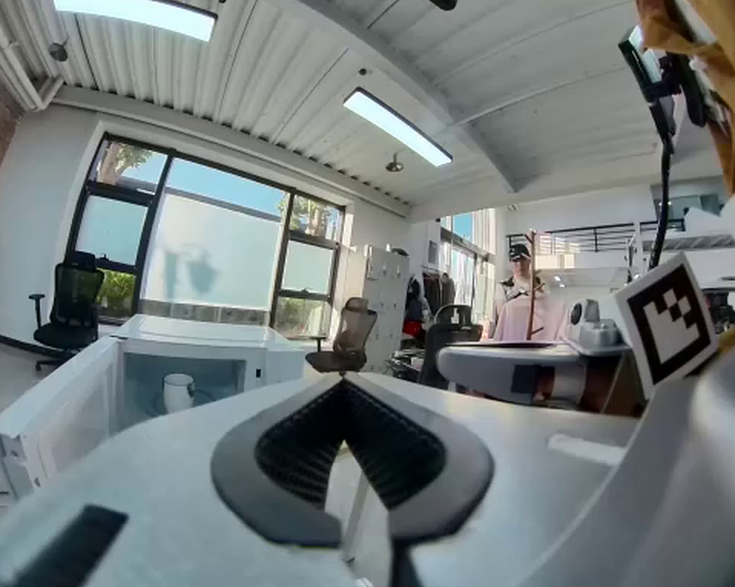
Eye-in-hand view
### What's the distance between the spot at pixel (364, 313) and the cup seen at (177, 393)?
Going straight from the spot at pixel (364, 313) to the cup seen at (177, 393) covers 7.2ft.

### Between the cup seen at (177, 393) and the spot at pixel (290, 307), which is further from where the shot was taken?
Of the pair the spot at pixel (290, 307) and the cup seen at (177, 393), the one farther out is the spot at pixel (290, 307).

### Quick one: the spot at pixel (212, 249) or the spot at pixel (364, 121), which is farther out from the camera?
Of the spot at pixel (364, 121) and the spot at pixel (212, 249), the one sitting further away is the spot at pixel (212, 249).

### Could you estimate how far the spot at pixel (510, 186) is from the camera?
The spot at pixel (510, 186) lies at roughly 8.2ft from the camera.

